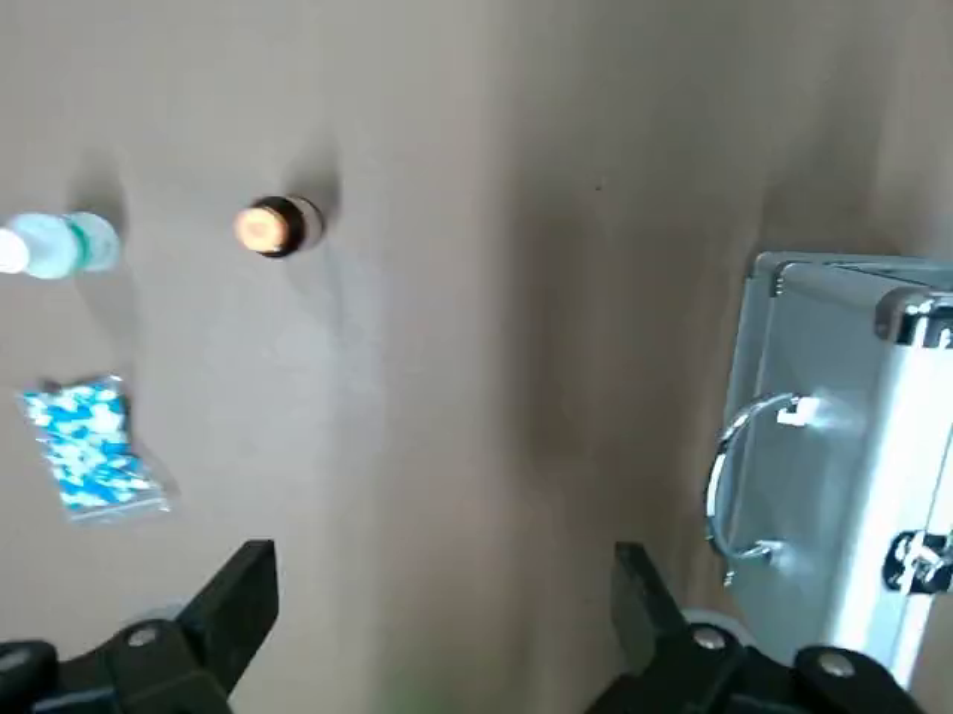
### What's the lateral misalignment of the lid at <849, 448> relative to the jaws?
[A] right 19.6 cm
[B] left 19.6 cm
[A] right 19.6 cm

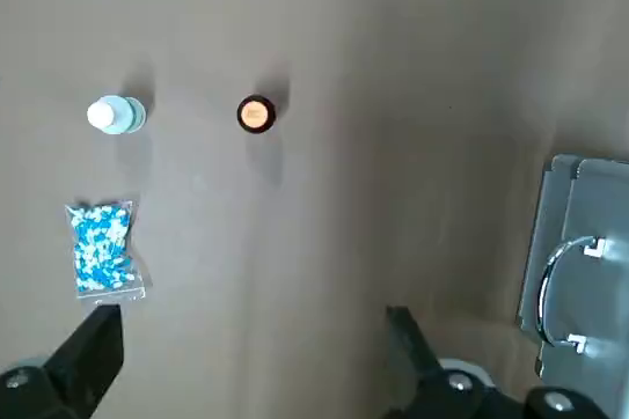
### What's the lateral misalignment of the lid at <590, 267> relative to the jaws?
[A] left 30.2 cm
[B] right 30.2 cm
[B] right 30.2 cm

